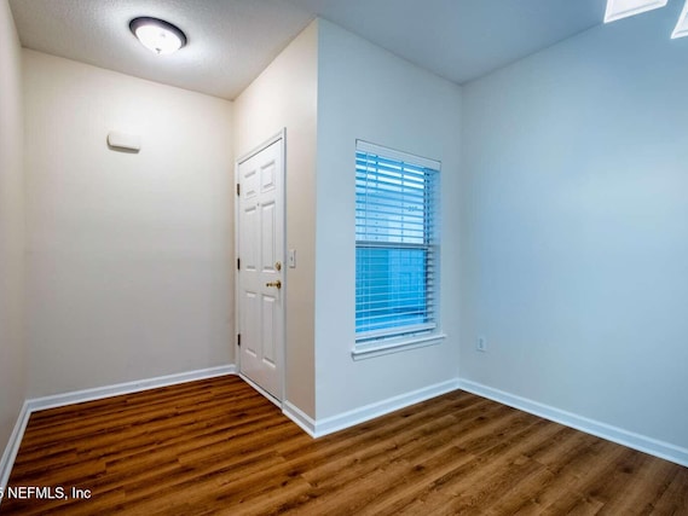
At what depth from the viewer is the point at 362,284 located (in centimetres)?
267

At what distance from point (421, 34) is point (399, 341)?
227cm

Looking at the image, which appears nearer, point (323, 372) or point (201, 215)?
point (323, 372)

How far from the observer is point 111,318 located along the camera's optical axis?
3023 mm

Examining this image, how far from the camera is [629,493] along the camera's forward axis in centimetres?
179

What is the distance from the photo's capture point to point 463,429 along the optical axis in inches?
96.1

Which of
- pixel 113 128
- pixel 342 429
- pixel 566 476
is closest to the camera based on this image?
pixel 566 476

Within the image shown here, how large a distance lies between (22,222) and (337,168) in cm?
234

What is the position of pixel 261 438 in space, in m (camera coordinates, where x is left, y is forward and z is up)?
(0.53, 2.31, -1.17)

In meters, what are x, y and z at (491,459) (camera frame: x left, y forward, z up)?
(-0.86, 2.07, -1.18)

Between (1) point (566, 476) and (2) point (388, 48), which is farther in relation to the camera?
(2) point (388, 48)

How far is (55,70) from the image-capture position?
2.79m

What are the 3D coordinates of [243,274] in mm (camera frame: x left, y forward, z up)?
(964, 3429, -163)

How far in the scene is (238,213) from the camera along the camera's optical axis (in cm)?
350

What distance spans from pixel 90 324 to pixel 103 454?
48.2 inches

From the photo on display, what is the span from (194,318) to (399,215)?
2.16m

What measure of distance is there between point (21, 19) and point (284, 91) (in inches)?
68.7

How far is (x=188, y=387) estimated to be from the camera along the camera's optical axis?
3.22m

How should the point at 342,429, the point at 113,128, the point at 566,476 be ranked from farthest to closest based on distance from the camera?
the point at 113,128, the point at 342,429, the point at 566,476

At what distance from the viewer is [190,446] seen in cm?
221

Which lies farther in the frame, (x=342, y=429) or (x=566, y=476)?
(x=342, y=429)

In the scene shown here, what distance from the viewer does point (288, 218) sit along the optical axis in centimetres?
265

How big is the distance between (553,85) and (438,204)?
119cm
